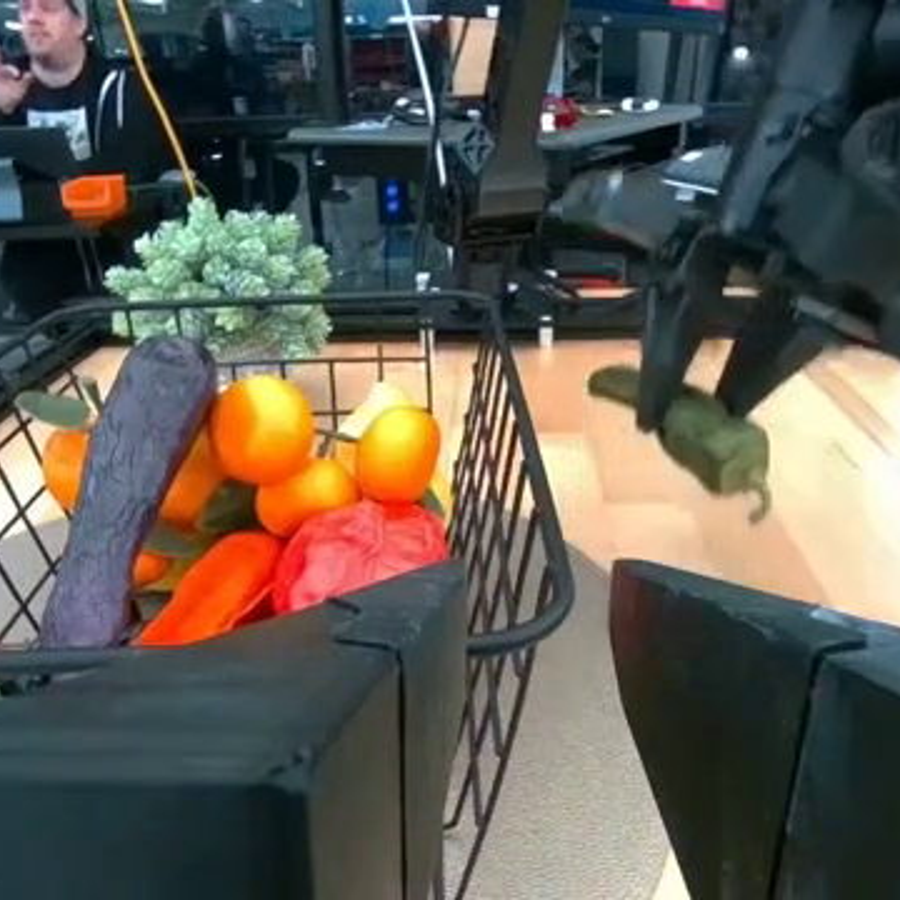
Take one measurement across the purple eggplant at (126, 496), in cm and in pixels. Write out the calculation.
True size ≈ 2.8 cm
Endpoints: (81, 480), (158, 508)
Apparent size = √((158 − 81)² + (508 − 480)²) = 82 px
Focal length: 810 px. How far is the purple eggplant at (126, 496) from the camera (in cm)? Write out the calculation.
Depth = focal length × true size / apparent size = 810 × 2.8 / 82 = 27.7 cm
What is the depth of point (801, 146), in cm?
33.5
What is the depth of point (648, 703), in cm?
9.3
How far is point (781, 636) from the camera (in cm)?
6.7
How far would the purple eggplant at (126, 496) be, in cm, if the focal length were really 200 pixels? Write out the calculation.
Depth = focal length × true size / apparent size = 200 × 2.8 / 82 = 6.8 cm
